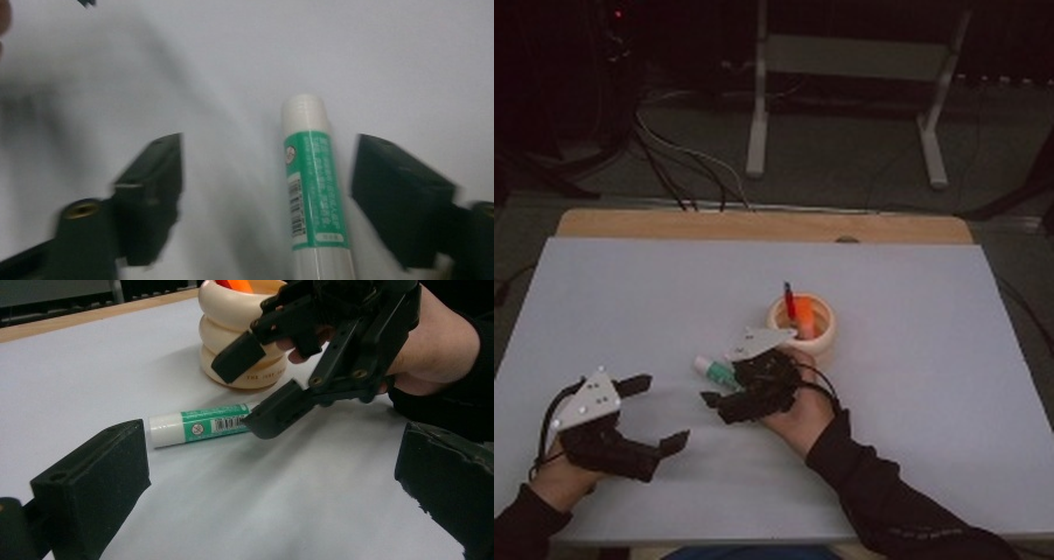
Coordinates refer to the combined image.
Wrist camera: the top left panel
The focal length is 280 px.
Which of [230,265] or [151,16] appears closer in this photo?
[230,265]

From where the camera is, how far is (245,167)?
6.35 inches

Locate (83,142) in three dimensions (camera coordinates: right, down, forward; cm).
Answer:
(-10.3, 0.1, 17.1)

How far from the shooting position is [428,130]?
17.4cm

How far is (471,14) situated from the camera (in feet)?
0.768

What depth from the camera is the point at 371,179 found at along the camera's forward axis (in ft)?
0.289

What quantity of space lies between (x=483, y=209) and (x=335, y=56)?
163 mm

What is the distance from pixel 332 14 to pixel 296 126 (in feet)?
0.461

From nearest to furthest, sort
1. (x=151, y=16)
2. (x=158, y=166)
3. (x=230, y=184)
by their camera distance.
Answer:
1. (x=158, y=166)
2. (x=230, y=184)
3. (x=151, y=16)

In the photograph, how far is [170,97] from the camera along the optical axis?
0.621 feet

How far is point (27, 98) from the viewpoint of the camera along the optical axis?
0.622 feet

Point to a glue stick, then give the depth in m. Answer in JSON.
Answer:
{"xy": [315, 201], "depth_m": 0.125}

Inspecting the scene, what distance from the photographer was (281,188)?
15.4 centimetres

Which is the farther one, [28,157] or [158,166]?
[28,157]

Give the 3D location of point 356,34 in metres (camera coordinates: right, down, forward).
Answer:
(0.087, -0.085, 0.223)

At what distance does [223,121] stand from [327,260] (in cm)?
10.2

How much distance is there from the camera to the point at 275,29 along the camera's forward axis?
226 millimetres

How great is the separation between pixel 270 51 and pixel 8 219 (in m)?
0.196
